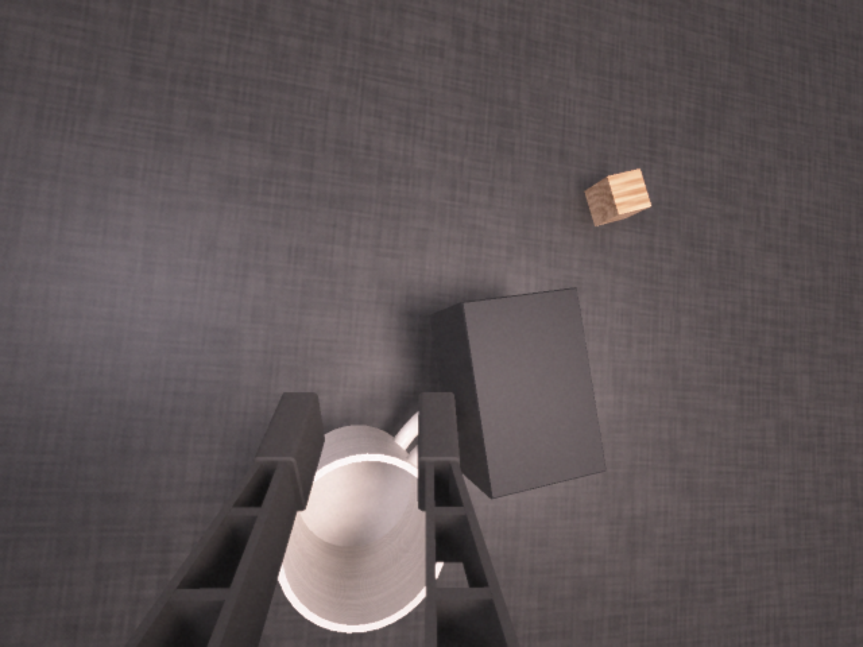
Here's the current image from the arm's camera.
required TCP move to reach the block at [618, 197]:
right: 15 centimeters, up: 1 centimeter and forward: 21 centimeters
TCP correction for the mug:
left: 3 centimeters and down: 17 centimeters
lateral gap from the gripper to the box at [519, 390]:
right: 6 centimeters
